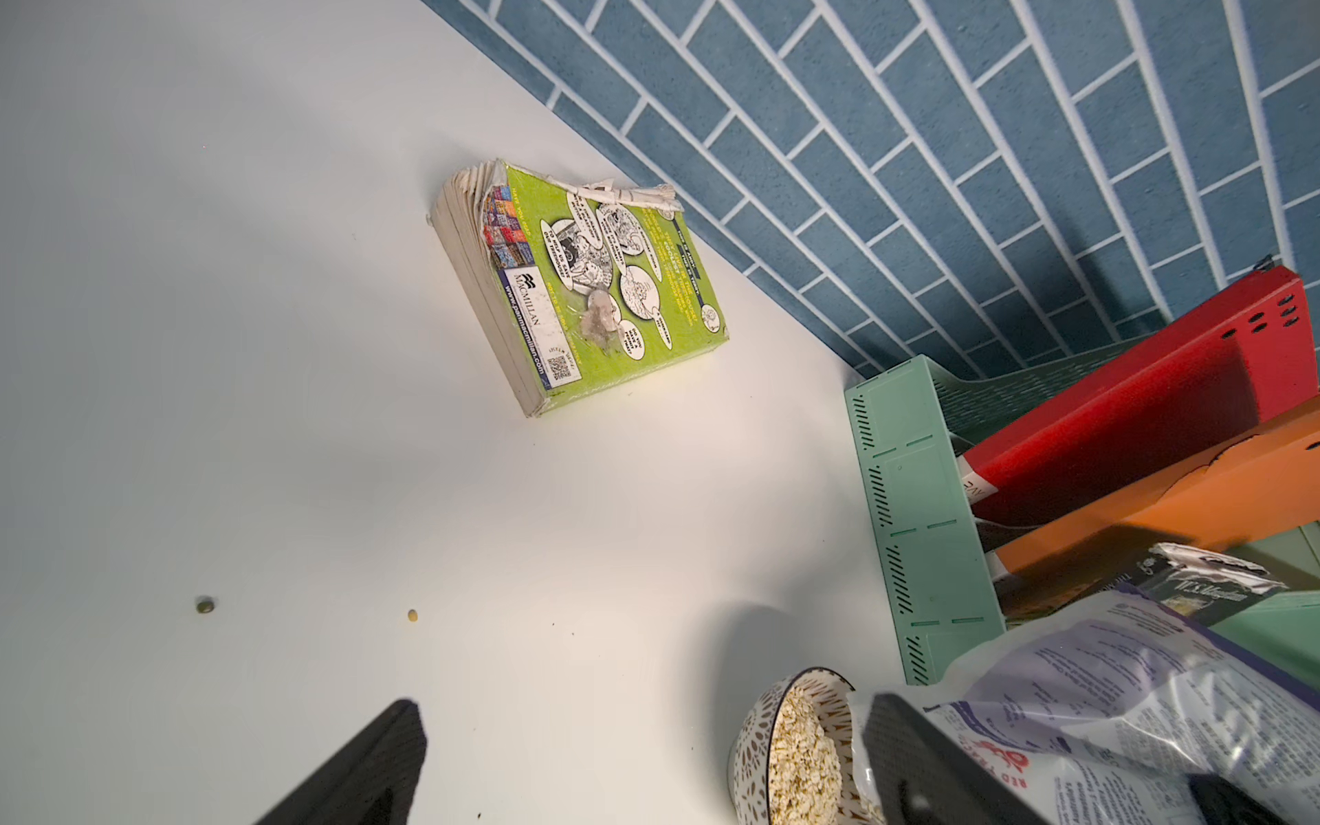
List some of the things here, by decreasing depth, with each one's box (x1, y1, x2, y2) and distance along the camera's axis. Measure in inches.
- green plastic crate: [846, 356, 1004, 685], 16.1 in
- patterned bowl: [728, 668, 874, 825], 10.9 in
- green paperback book: [428, 160, 728, 417], 10.7 in

